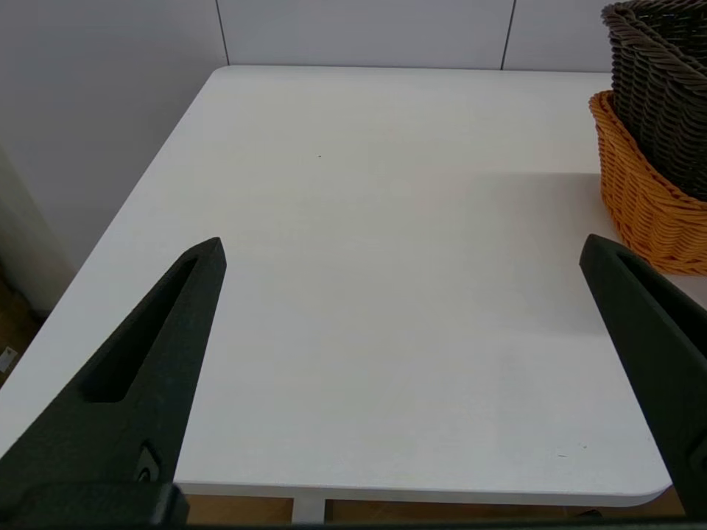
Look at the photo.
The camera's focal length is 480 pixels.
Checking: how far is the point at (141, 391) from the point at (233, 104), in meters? Approximately 0.583 m.
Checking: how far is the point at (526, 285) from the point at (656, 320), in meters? Approximately 0.306 m.
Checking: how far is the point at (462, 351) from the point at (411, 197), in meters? Approximately 0.183 m.
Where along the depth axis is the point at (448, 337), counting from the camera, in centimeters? Around 34.4 cm.
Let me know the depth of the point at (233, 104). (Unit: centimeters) Approximately 60.0 cm.
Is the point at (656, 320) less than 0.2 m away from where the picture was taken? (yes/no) Yes
